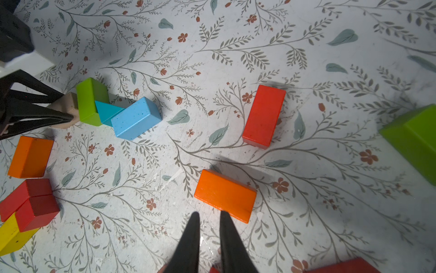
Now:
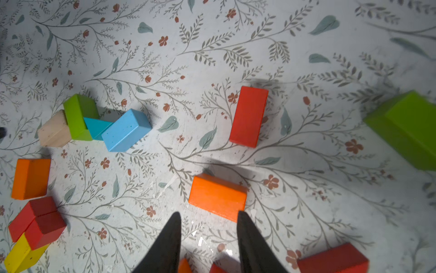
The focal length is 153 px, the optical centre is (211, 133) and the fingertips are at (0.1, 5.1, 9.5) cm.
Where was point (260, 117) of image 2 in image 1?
[275, 117]
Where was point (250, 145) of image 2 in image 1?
[263, 144]
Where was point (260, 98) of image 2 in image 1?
[277, 98]
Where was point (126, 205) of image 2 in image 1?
[125, 195]
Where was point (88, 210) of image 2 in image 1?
[85, 197]
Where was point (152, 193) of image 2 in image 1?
[154, 185]
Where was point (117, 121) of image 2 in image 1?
[129, 107]
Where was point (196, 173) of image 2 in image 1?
[203, 168]
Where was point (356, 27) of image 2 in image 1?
[374, 42]
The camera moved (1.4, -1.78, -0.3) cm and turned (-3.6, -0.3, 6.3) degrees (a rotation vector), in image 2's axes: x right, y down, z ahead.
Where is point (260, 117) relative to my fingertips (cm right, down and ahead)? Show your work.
Match in image 1: (275, 117)
Lens distortion: small
Corrected for the turn = (275, 117) rotated by (3.6, 0.3, -6.3) degrees = (274, 100)
Shift in y = 100 - 117 = -17 px
Pixels from centre = 100 - 133 = -33 px
Depth = (focal length · move down - pixels from centre · move ahead) / shift = (153 · (-1.78) - (-33) · (-0.3)) / (-17) = (-272.34 - 9.9) / (-17) = -282.24 / (-17) = 16.6 cm
Right of the camera ≈ 5.4 cm
Down from the camera ≈ -1.6 cm
Offset = (right, down, depth) - fingertips = (5.4, -1.6, 16.6) - (0.1, 5.1, 9.5) = (5.3, -6.7, 7.1) cm
Between the fingers? no
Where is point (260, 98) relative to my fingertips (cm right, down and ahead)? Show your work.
Match in image 1: (277, 98)
Lens distortion: small
Corrected for the turn = (277, 98) rotated by (3.6, 0.3, -6.3) degrees = (274, 80)
Shift in y = 80 - 98 = -18 px
Pixels from centre = 80 - 133 = -53 px
Depth = (focal length · move down - pixels from centre · move ahead) / shift = (153 · (-1.78) - (-53) · (-0.3)) / (-18) = (-272.34 - 15.9) / (-18) = -288.24 / (-18) = 16.0 cm
Right of the camera ≈ 5.2 cm
Down from the camera ≈ -3.4 cm
Offset = (right, down, depth) - fingertips = (5.2, -3.4, 16.0) - (0.1, 5.1, 9.5) = (5.1, -8.5, 6.5) cm
Between the fingers? no
